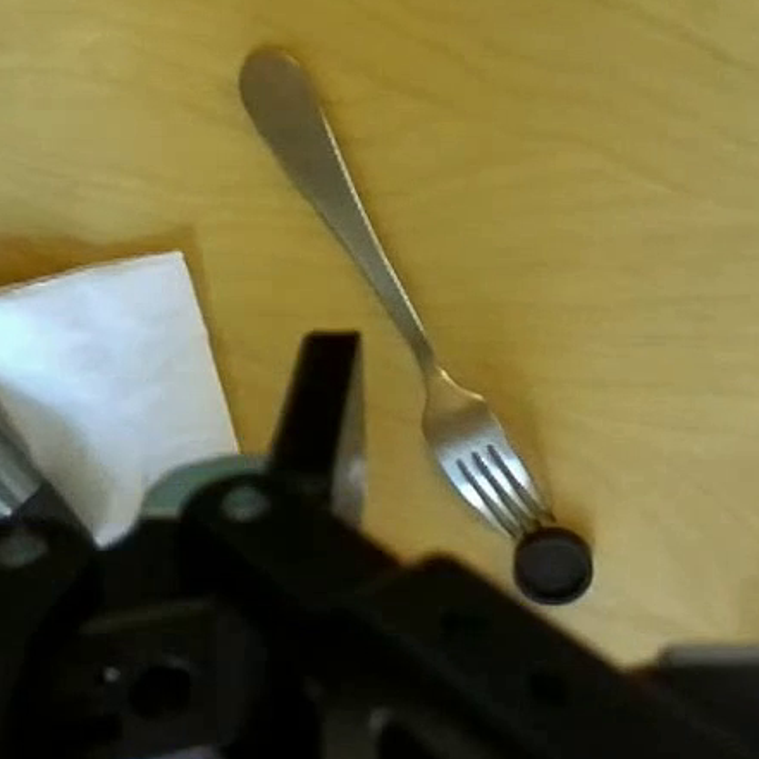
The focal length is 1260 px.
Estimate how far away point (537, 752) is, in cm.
7.9
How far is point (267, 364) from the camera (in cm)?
47.2
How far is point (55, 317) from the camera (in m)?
0.459
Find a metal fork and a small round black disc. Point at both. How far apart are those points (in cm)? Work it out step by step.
Metal fork: pixel (460, 427), depth ≈ 45.7 cm
Small round black disc: pixel (553, 561), depth ≈ 48.8 cm
Gap in the image plane ≈ 6.7 cm
Depth gap = 48.8 - 45.7 = 3.1 cm
Straight-line distance = sqrt(gap in the image plane^2 + depth gap^2) = sqrt(6.7^2 + 3.1^2) = 7.4 cm
